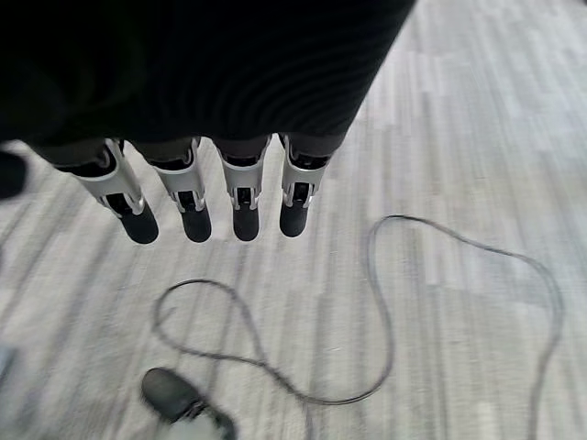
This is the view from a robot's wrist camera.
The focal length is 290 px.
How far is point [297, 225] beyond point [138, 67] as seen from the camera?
0.104 m

